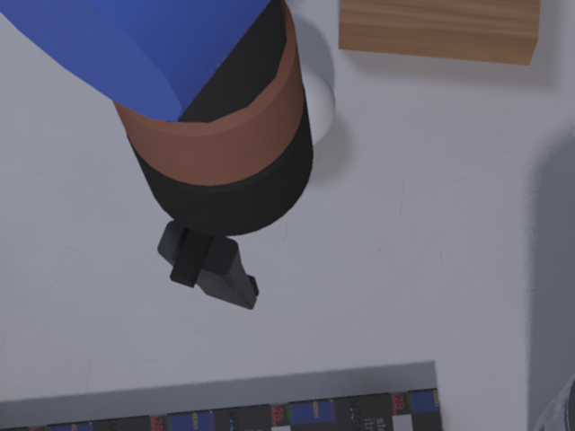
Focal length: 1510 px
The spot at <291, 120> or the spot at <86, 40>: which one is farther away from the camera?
The spot at <291, 120>
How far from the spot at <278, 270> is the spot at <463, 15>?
15.3 centimeters
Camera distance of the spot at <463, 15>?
73.6 centimeters
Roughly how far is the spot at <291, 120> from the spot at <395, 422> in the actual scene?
26.6 centimeters
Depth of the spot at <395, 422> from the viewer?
69.4 centimeters
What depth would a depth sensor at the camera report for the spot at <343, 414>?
69.6 centimeters
